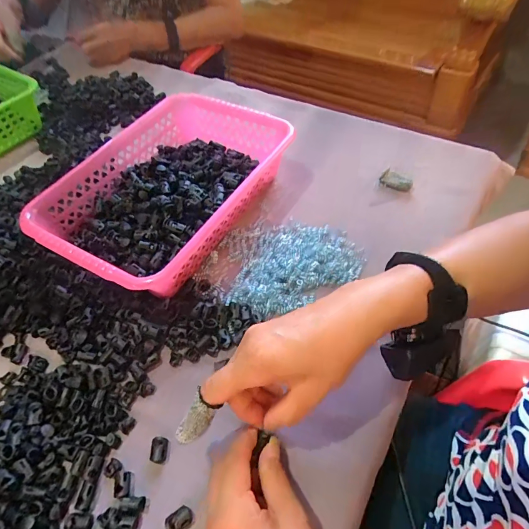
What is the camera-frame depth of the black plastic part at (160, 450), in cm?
31.8
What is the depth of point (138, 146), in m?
0.437
